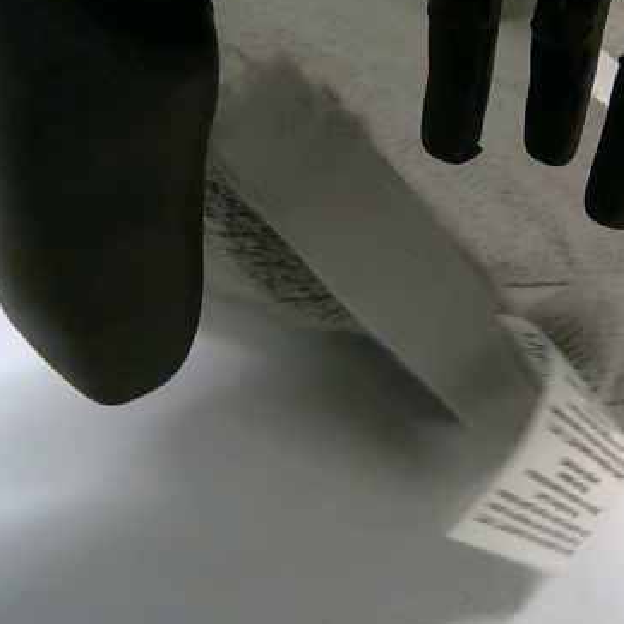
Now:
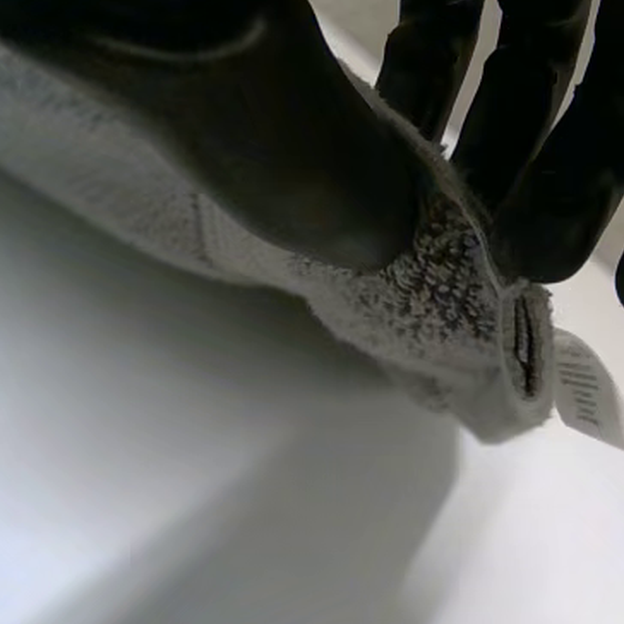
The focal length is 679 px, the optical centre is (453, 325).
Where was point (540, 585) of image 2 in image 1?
out of view
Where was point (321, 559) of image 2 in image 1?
out of view
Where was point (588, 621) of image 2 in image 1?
out of view
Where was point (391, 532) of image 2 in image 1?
out of view
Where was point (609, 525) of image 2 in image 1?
out of view
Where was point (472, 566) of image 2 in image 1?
out of view
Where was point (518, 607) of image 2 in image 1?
out of view
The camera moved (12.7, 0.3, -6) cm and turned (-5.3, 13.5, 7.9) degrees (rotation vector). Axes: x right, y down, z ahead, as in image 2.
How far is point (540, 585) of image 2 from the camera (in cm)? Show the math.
Match in image 1: out of view, so can't triangulate
Estimated depth ≈ 32.3 cm
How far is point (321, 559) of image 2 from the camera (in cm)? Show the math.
Match in image 1: out of view, so can't triangulate
Estimated depth ≈ 26.4 cm
